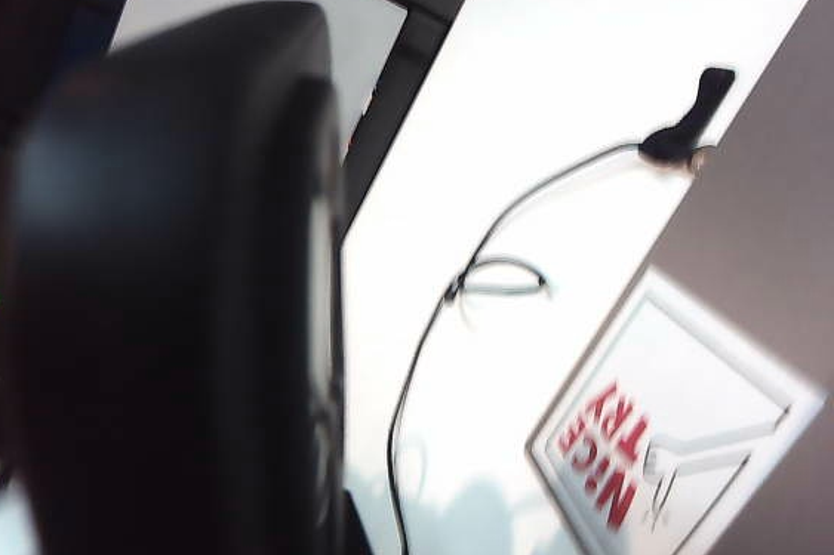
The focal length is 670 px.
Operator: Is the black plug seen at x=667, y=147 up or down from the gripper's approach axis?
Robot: down
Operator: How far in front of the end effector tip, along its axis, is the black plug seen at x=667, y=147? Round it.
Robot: 0.22 m
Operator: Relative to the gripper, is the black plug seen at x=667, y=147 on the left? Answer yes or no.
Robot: no
